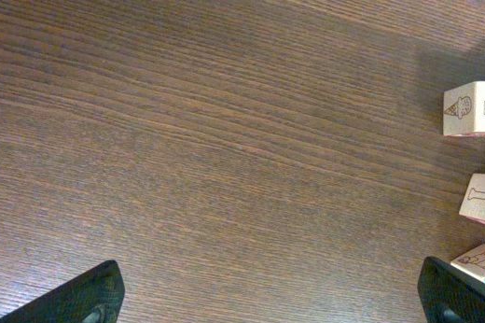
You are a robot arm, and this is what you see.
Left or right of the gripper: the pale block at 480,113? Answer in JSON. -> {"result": "right"}
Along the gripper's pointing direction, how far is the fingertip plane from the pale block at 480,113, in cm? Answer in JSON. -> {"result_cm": 10.5}
